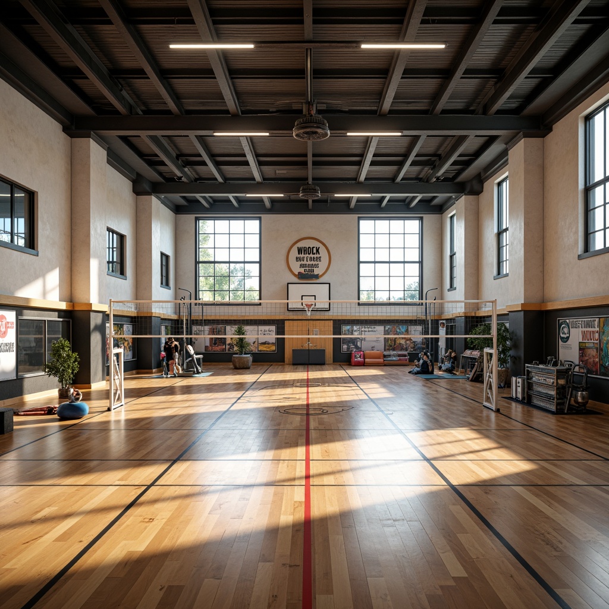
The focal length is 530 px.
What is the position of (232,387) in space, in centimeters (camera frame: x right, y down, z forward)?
(-199, 228, 1450)

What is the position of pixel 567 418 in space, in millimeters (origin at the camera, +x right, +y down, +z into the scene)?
(4811, 2093, 9641)

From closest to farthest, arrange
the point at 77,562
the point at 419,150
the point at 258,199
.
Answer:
1. the point at 77,562
2. the point at 419,150
3. the point at 258,199

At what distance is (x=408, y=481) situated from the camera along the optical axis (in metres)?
5.58

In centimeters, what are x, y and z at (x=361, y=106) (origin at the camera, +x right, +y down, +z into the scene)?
(138, -477, 1267)

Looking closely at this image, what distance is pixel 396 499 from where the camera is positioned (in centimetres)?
496

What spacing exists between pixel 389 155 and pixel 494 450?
38.4 feet

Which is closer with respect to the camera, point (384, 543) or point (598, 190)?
point (384, 543)

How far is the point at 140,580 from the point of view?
10.9ft

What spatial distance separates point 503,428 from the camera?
28.3 ft

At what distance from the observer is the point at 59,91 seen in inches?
455

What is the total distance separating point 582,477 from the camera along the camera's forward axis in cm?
576

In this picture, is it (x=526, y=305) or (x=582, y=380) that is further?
(x=526, y=305)

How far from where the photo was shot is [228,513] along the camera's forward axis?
4.59m

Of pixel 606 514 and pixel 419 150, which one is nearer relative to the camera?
pixel 606 514

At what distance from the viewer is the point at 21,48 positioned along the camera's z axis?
31.5ft

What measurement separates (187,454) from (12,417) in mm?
3549

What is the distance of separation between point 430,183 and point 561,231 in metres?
7.56

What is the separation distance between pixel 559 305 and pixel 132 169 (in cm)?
1345

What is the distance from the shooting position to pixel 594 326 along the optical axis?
10641mm

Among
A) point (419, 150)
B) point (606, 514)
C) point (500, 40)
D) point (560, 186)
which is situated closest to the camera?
point (606, 514)

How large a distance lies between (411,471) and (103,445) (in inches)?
168

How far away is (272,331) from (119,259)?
26.4ft
